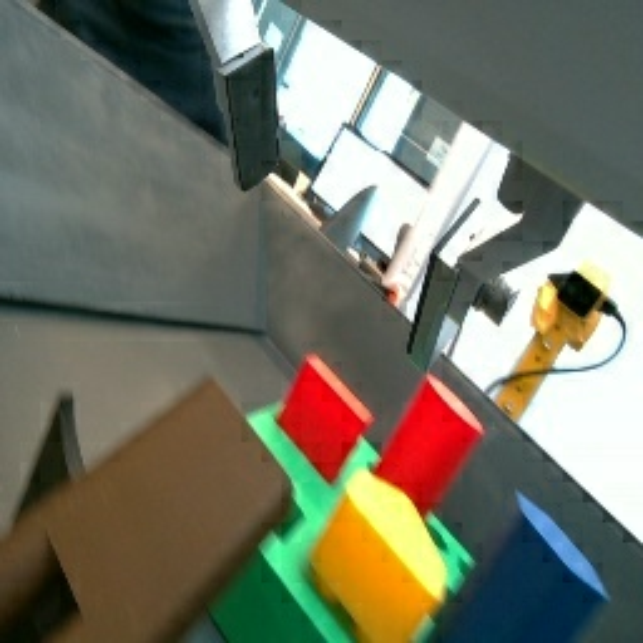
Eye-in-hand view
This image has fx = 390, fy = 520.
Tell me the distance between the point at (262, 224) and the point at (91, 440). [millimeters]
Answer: around 431 mm
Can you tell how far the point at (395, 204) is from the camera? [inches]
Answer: around 93.3 in
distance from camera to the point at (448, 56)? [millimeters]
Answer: around 65 mm
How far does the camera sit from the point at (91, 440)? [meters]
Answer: around 0.272 m
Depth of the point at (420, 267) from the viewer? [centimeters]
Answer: around 59.8 cm
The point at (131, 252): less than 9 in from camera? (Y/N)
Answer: N
